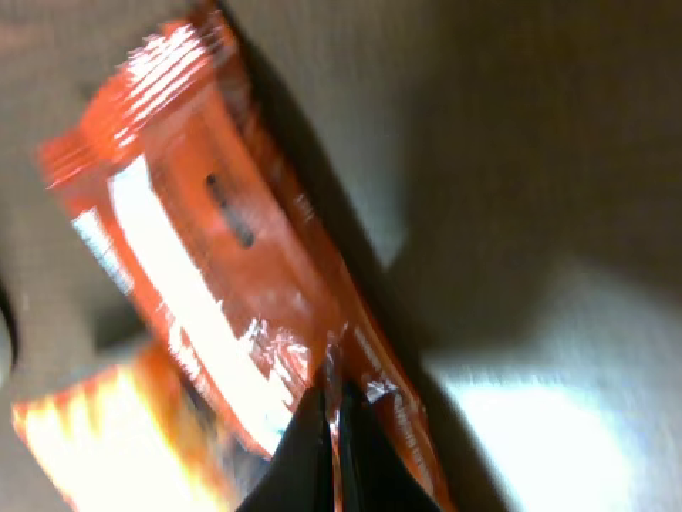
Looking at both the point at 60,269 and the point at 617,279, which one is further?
the point at 60,269

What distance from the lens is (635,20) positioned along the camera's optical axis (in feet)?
0.217

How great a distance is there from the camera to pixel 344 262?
0.096 metres

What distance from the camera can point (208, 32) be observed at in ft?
0.276

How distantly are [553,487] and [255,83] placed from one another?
0.104m

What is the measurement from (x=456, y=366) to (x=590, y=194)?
0.042 metres

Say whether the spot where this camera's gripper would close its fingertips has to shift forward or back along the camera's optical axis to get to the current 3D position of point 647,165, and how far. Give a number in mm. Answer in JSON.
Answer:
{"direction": "back", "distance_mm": 23}

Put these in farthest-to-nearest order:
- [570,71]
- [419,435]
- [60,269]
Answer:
[60,269] > [419,435] > [570,71]

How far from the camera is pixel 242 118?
0.277ft

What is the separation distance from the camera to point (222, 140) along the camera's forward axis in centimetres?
8.3

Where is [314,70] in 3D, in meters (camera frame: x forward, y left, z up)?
(0.084, 0.005, 0.034)

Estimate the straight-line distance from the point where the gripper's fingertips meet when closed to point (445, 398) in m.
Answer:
0.027

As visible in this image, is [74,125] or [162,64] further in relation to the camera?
[74,125]

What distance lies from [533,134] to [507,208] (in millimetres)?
13

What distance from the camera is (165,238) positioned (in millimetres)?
86

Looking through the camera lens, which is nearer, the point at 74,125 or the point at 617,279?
the point at 617,279

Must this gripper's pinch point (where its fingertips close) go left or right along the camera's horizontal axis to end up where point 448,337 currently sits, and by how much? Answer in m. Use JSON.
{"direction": "right", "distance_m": 0.026}

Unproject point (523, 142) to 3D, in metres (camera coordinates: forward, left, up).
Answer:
(0.077, -0.030, 0.019)

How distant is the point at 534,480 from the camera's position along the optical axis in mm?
100

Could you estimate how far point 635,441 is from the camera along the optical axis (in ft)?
0.291

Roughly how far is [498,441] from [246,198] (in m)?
0.073

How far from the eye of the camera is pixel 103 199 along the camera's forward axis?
0.087m

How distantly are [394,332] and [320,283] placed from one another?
0.069 ft

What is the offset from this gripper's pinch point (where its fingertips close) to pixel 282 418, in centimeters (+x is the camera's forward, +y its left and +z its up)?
(-0.2, 0.8, 0.2)

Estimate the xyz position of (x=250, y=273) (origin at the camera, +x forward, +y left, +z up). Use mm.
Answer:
(88, 17, -3)

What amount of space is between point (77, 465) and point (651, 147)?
12.7cm

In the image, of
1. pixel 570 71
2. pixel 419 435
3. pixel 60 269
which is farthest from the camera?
pixel 60 269
